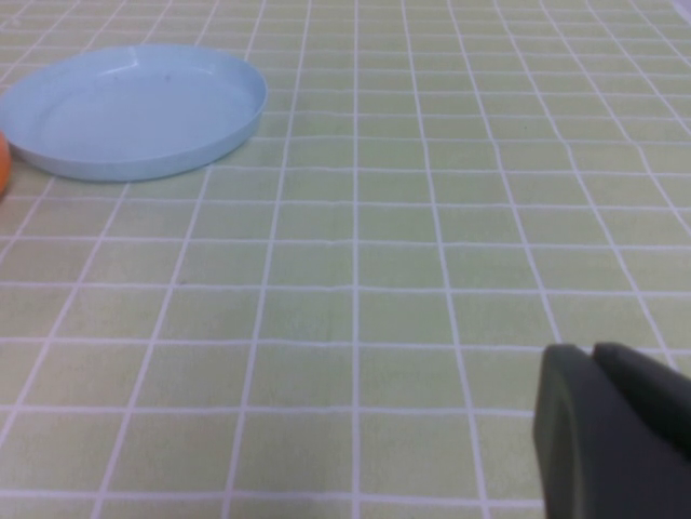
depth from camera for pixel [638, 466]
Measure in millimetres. 76 millimetres
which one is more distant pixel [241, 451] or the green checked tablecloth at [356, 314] The green checked tablecloth at [356, 314]
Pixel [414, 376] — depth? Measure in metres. 0.284 metres
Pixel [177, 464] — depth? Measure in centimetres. 24.7 centimetres
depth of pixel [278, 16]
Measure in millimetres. 606 millimetres
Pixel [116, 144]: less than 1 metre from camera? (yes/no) Yes
